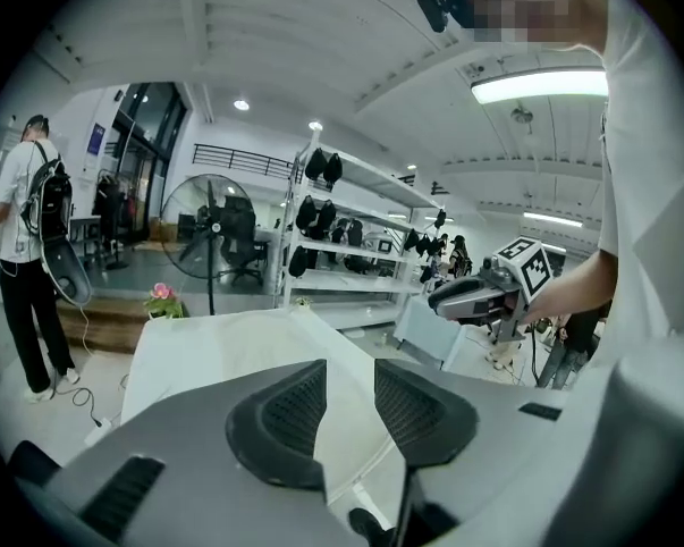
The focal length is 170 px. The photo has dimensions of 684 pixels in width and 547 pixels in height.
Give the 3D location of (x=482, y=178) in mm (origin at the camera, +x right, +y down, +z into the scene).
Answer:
(2832, -1953, 2611)

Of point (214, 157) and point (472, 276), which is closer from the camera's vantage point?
point (472, 276)

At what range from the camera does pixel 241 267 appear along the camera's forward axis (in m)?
2.072

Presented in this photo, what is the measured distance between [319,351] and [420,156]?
3411 mm

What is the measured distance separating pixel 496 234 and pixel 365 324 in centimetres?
518.0

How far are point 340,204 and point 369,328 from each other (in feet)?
5.331

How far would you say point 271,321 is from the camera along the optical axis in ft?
2.173

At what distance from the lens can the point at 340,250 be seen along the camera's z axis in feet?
5.271

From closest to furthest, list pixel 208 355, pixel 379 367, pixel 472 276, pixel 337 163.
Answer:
pixel 379 367
pixel 472 276
pixel 208 355
pixel 337 163

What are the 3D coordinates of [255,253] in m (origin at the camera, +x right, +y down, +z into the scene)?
(-1.127, -0.261, 2.117)

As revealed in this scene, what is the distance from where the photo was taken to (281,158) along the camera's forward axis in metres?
4.853

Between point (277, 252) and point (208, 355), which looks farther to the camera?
point (277, 252)

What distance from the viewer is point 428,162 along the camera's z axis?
2.651 m

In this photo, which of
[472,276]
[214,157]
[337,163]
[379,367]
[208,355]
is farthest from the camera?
[214,157]

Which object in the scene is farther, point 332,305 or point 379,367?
point 332,305

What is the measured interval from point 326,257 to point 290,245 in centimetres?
205.4

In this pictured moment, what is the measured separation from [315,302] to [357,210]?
1.316m

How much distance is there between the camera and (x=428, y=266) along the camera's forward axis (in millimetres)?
2344

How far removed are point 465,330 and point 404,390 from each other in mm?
1748

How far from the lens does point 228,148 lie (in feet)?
13.612

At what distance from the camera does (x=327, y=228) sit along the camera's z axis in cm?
143.1

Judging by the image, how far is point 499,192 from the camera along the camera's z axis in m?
2.820

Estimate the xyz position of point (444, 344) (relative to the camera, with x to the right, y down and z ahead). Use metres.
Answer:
(0.982, 0.687, 1.427)
